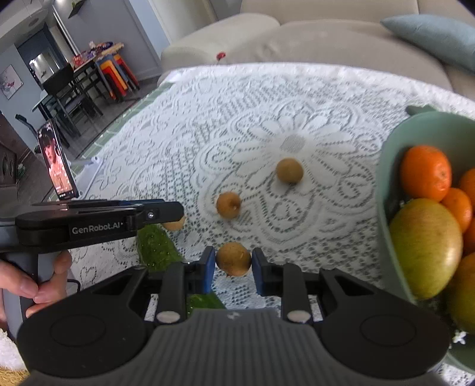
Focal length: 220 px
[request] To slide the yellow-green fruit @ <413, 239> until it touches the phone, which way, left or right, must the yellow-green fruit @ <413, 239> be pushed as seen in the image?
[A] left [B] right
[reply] A
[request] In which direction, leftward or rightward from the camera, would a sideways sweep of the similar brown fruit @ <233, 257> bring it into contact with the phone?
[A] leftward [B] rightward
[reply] A
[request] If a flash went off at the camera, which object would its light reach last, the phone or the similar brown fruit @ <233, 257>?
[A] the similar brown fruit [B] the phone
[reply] B
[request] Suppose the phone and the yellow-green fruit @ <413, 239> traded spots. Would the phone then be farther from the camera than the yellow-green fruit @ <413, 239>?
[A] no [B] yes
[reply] A
